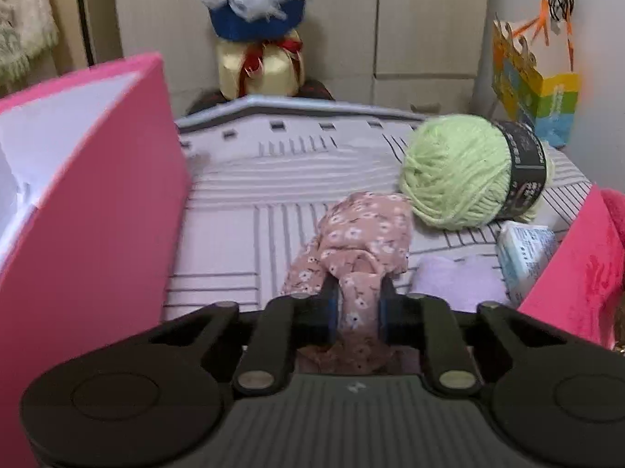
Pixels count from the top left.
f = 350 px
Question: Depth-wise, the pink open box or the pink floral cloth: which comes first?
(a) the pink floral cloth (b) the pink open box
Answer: b

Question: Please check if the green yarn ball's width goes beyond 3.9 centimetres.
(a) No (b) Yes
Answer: b

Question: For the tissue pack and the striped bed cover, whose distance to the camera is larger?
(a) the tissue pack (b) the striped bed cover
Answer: b

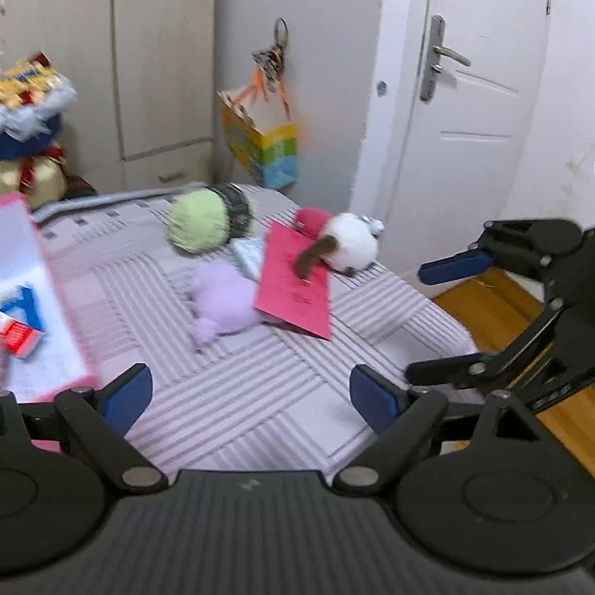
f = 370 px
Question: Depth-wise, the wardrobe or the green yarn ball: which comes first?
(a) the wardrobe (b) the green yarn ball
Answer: b

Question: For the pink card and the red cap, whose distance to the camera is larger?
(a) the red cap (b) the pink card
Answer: a

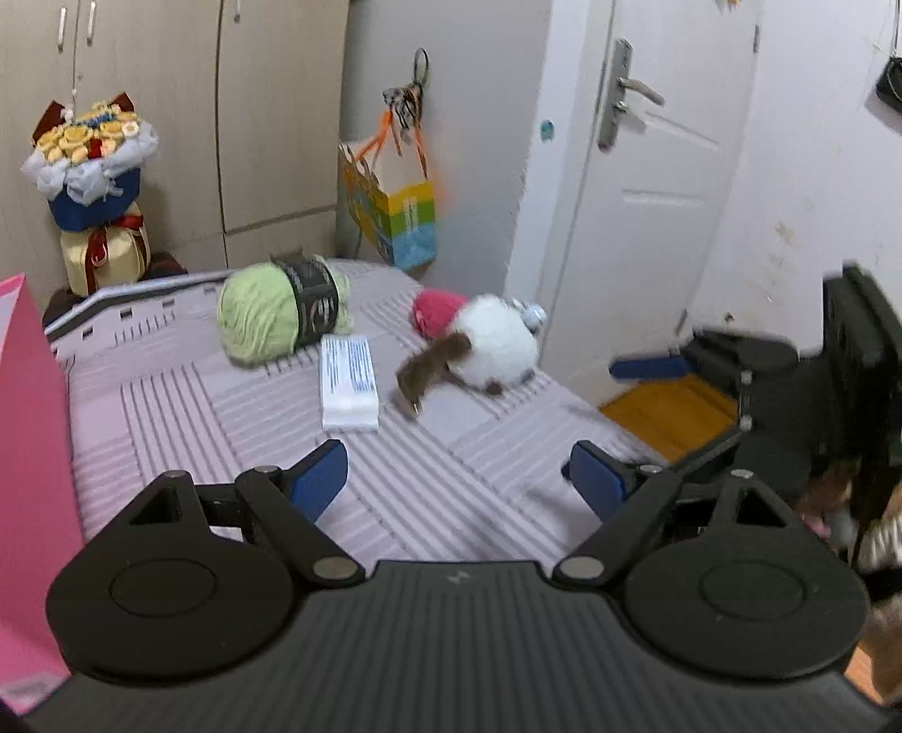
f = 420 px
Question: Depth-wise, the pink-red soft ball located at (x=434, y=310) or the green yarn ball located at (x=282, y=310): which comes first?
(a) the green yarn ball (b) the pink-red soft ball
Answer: a

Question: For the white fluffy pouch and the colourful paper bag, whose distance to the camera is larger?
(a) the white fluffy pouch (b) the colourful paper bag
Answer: b

